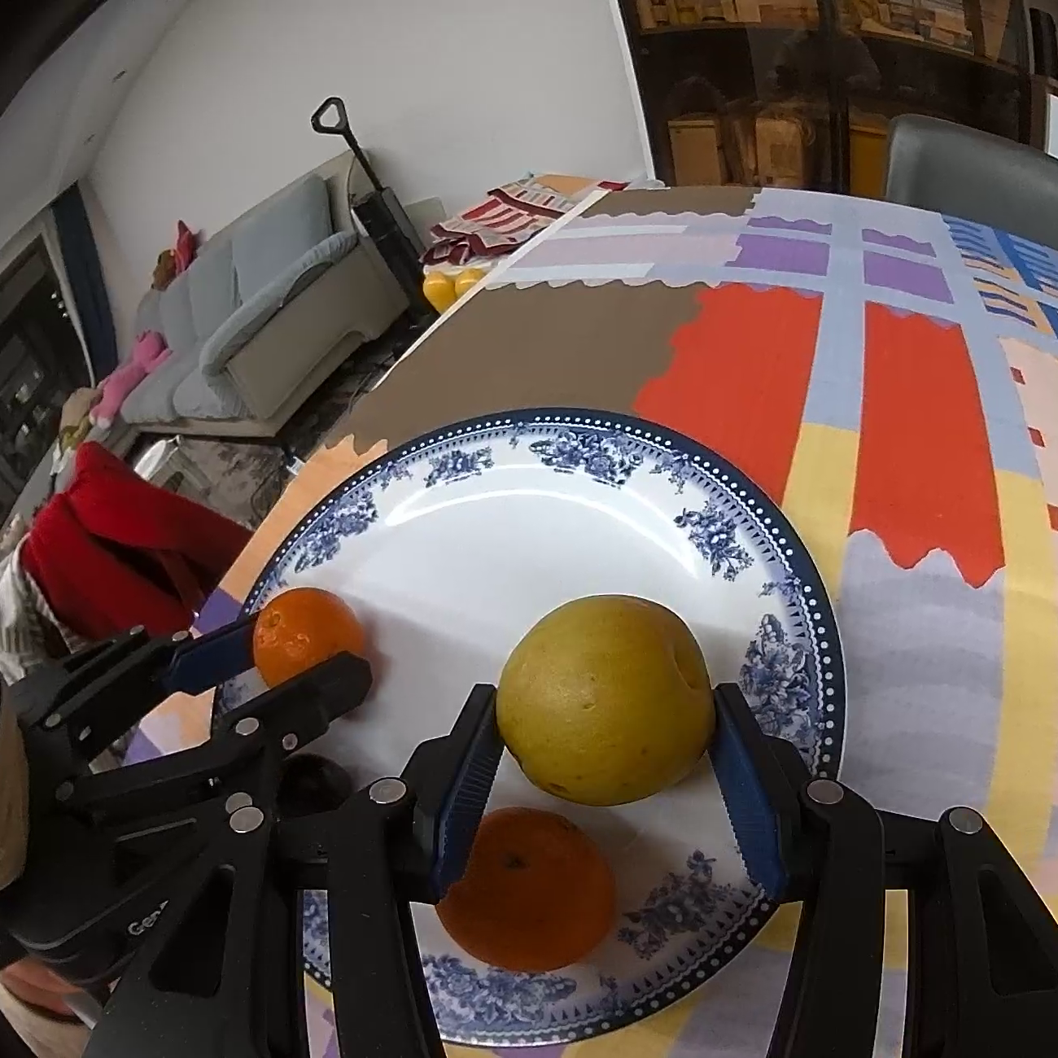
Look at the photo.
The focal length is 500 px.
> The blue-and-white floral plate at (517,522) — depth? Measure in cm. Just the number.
17.8
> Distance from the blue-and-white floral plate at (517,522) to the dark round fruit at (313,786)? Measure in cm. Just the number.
11.3
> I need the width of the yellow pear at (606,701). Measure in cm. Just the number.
4.7
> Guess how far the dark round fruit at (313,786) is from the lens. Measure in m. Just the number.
0.118
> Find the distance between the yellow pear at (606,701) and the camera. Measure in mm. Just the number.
93
